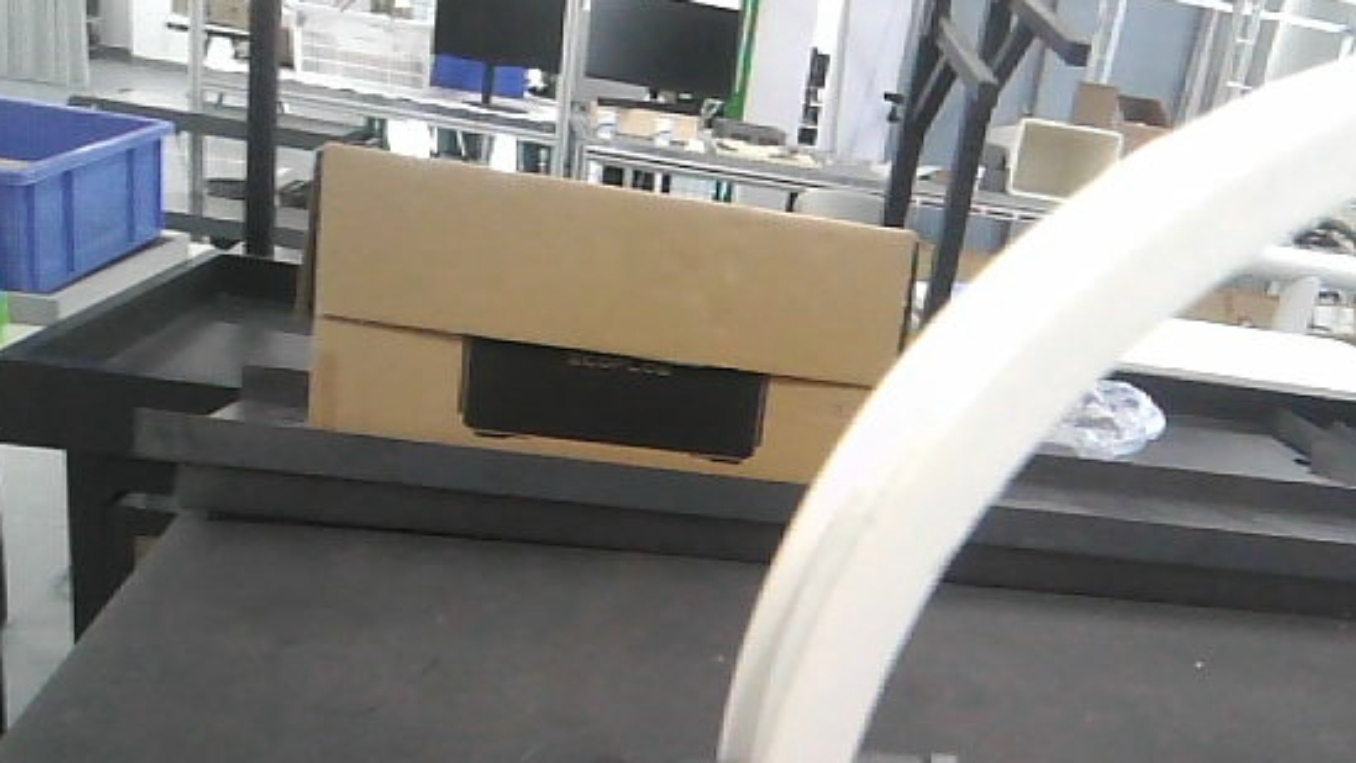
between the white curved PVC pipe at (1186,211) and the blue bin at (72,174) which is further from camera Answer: The blue bin.
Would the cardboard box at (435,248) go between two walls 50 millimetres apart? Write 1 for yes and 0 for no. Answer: 0
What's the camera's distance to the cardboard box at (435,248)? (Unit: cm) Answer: 90.3 centimetres.
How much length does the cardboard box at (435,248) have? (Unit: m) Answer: 0.442 metres.
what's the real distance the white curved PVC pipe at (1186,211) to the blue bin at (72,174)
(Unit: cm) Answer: 158.8 centimetres.
